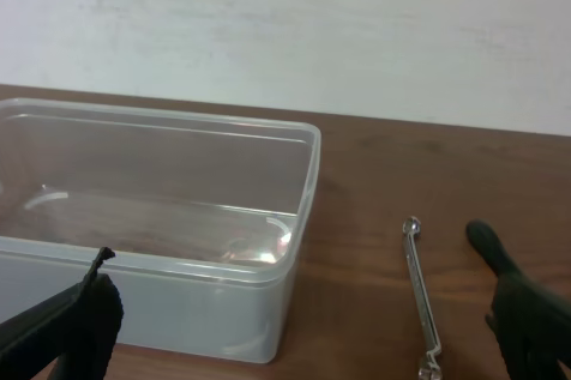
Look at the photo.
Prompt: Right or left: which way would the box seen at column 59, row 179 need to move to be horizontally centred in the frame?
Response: right

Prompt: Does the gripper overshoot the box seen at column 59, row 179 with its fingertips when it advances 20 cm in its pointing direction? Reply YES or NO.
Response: NO.

